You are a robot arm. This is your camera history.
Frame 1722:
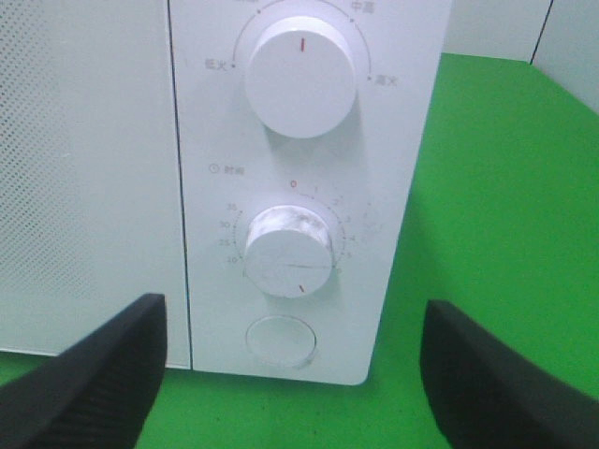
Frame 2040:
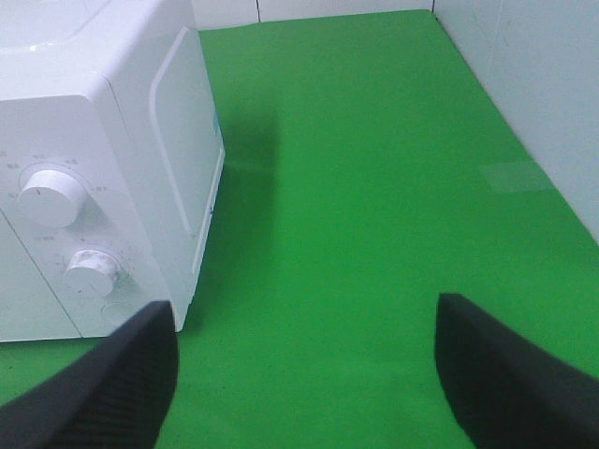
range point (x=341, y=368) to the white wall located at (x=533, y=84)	17 inches
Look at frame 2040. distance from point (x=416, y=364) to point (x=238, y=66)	24 inches
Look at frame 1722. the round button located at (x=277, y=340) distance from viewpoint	9 inches
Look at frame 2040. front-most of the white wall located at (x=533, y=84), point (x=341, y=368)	point (x=341, y=368)
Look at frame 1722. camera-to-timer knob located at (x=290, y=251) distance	7 inches
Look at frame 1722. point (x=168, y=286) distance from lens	9 inches
